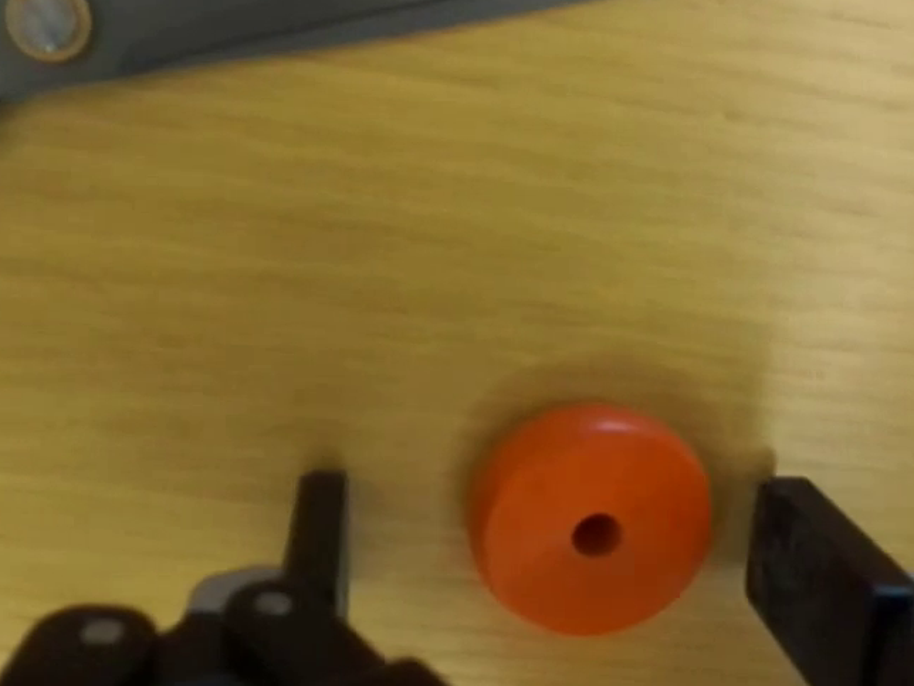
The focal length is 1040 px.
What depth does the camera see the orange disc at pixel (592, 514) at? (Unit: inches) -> 6.2 inches
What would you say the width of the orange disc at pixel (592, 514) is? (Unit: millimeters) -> 37 millimeters
